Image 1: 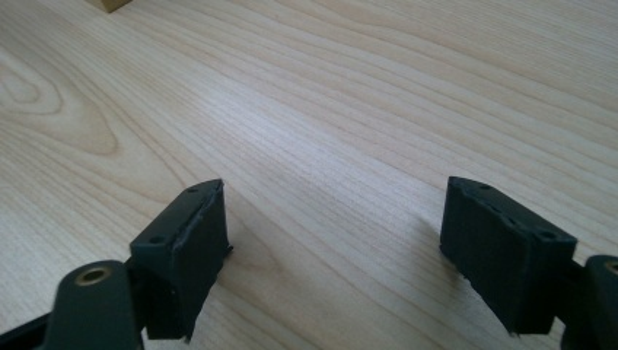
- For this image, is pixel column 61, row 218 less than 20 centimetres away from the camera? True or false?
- true
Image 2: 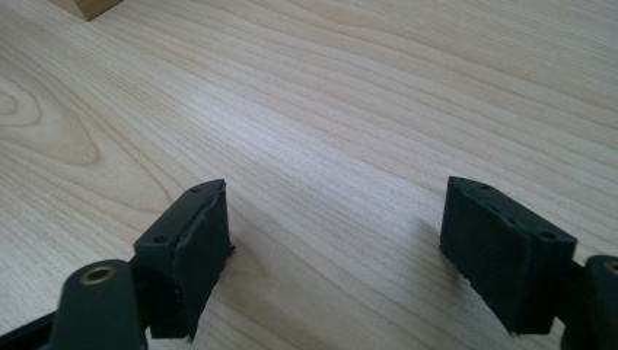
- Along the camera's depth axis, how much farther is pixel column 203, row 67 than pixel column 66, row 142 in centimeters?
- ~2.1 centimetres
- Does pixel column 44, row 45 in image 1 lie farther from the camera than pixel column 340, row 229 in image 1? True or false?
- true
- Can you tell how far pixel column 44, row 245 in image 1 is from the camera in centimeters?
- ~10.3 centimetres
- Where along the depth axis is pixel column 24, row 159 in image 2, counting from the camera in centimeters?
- ~12.0 centimetres
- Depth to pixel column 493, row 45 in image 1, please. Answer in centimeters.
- ~15.2 centimetres
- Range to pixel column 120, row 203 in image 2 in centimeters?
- ~11.1 centimetres
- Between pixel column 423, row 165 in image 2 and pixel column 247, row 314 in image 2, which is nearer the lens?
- pixel column 247, row 314 in image 2
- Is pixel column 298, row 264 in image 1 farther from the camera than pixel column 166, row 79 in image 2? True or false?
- false
